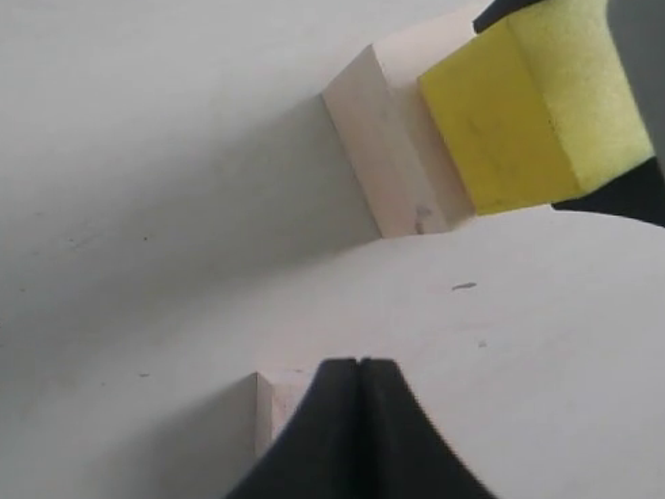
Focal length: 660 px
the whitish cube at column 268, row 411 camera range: 11.4 inches.
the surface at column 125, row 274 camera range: 12.0 inches.
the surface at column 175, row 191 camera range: 12.2 inches.
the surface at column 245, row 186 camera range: 12.6 inches.
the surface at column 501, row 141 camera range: 9.1 inches.
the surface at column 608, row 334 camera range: 14.6 inches.
